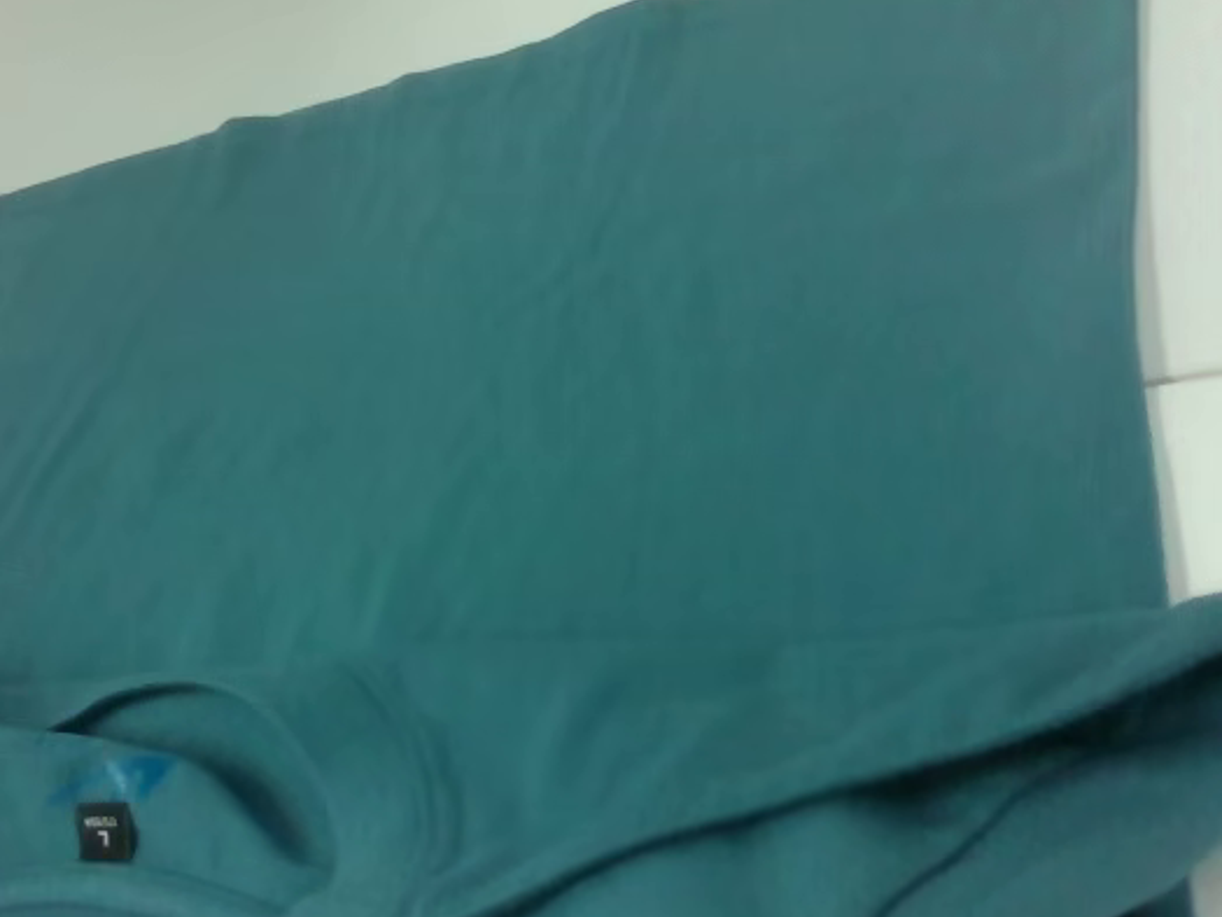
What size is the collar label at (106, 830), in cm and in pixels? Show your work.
Real size ≈ 1.5 cm
Edge pixels: (106, 803), (106, 862)
Size in the image = 862 − 803 = 59 px
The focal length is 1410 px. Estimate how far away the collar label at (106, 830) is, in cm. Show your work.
Depth = focal length × real size ÷ size in the image = 1410 × 1.5 ÷ 59 = 35.8 cm
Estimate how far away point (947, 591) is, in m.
0.32
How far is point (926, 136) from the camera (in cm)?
43.5
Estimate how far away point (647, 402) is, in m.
0.41
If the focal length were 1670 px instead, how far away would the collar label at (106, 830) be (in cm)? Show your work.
Depth = focal length × real size ÷ size in the image = 1670 × 1.5 ÷ 59 = 42.5 cm
